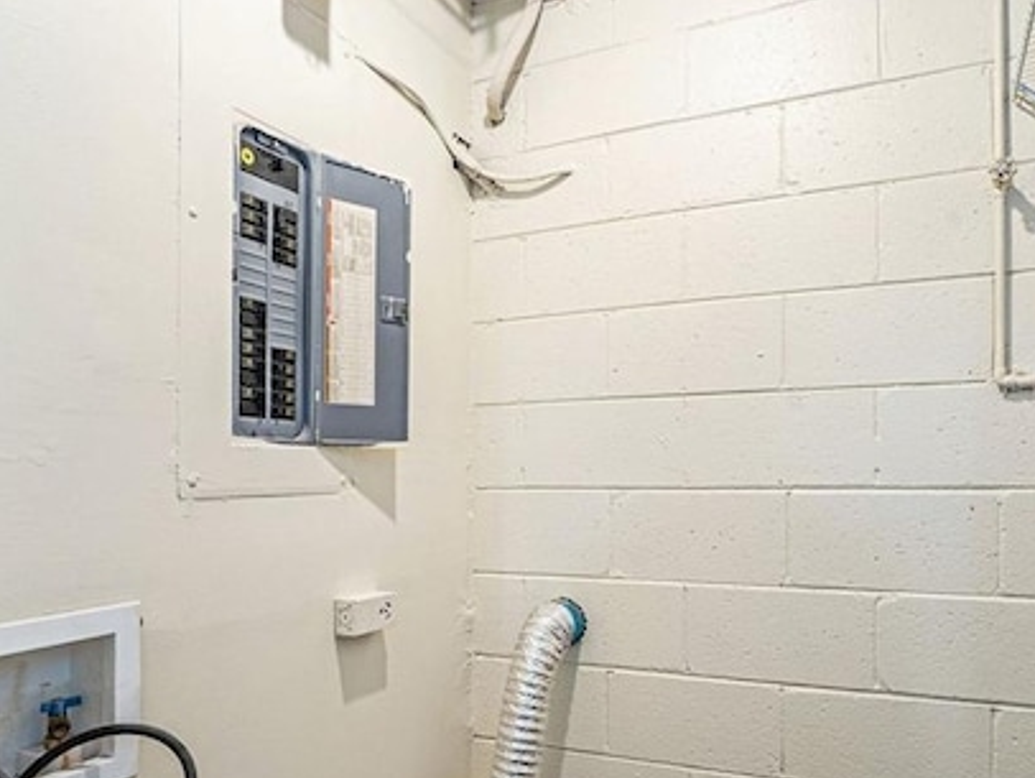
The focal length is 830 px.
0.04 m wide hole, the breaker label sticker located at <350, 302> pass or not
No
The electrical panel cover or the breaker label sticker located at <350, 302> bigger?
electrical panel cover
From this vantage point, how far off is the breaker label sticker located at <350, 302>, in meters?
1.40
please estimate depth for the electrical panel cover
Measure in meters.
1.34
